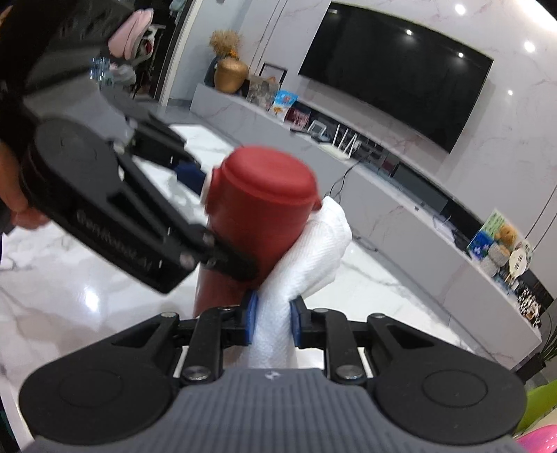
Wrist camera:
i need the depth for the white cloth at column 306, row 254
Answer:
134 millimeters
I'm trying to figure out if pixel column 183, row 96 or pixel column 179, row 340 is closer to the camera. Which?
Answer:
pixel column 179, row 340
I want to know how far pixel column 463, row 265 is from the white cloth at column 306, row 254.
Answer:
1404 millimeters
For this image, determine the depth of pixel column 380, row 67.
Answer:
1292 millimeters
